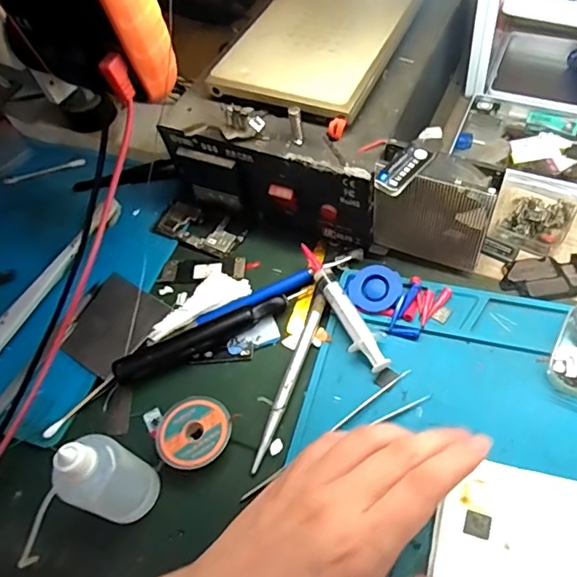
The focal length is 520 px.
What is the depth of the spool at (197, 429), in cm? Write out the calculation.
Opposite edges: (154, 433), (231, 433)
Physical span across the line of sight ≈ 4.9 cm
Apparent span = 231 - 154 = 77 px
Depth = focal length * physical span / apparent span = 520 * 4.9 / 77 = 33.1 cm
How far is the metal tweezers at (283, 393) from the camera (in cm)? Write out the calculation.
Opposite edges: (322, 295), (252, 475)
Physical span across the line of sight ≈ 13.0 cm
Apparent span = sqrt((322 - 252)^2 + (475 - 295)^2) = 193 px
Depth = focal length * physical span / apparent span = 520 * 13.0 / 193 = 35.0 cm
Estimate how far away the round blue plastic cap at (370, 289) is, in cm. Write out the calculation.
Opposite edges: (344, 287), (403, 287)
Physical span across the line of sight ≈ 4.3 cm
Apparent span = 403 - 344 = 59 px
Depth = focal length * physical span / apparent span = 520 * 4.3 / 59 = 37.9 cm
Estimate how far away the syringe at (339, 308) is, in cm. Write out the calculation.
Opposite edges: (300, 246), (380, 372)
Physical span across the line of sight ≈ 10.6 cm
Apparent span = sqrt((380 - 300)^2 + (372 - 246)^2) = 149 px
Depth = focal length * physical span / apparent span = 520 * 10.6 / 149 = 37.0 cm
